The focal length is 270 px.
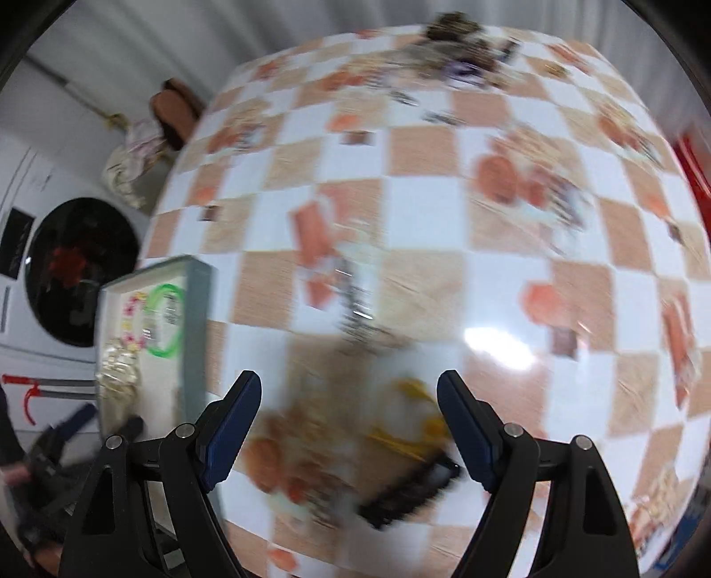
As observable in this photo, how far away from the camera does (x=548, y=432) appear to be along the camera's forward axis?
0.440ft

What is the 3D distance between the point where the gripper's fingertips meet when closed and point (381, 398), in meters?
0.059

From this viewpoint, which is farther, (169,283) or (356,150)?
(169,283)

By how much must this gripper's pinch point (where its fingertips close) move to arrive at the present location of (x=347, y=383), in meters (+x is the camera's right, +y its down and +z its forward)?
(-0.002, 0.019, 0.056)

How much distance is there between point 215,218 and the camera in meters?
0.263

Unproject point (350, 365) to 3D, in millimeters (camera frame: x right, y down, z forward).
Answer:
(1, 43, 188)

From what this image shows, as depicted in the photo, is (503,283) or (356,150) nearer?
(503,283)

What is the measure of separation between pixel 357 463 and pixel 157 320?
0.252 m

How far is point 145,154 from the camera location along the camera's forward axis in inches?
22.11

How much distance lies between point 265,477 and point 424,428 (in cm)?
13.7

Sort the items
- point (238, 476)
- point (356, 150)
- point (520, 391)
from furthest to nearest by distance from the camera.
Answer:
point (356, 150), point (238, 476), point (520, 391)

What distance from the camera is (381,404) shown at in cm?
17.6

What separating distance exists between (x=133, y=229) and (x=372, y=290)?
101.5cm

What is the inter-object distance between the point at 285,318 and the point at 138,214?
3.231ft

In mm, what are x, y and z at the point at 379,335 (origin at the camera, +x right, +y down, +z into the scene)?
(21, 22, 186)

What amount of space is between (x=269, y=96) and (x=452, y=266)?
1.159ft

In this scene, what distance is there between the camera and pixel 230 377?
215 millimetres

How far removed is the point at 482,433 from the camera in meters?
0.068

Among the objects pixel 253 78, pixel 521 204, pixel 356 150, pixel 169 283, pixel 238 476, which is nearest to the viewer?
pixel 521 204

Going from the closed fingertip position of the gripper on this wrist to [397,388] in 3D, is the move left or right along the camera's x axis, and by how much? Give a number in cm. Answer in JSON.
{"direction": "right", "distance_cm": 3.2}

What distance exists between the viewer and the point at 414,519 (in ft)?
0.482

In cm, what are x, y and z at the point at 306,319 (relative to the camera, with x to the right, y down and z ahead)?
(-3.2, 1.2, 20.5)

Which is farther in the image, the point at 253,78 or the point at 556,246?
the point at 253,78

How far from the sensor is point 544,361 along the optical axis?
0.147m

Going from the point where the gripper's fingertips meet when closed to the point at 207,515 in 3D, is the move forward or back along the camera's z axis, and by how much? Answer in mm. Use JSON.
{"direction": "back", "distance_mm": 89}

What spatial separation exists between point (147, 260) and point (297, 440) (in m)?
0.298

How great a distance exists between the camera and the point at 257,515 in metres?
0.180
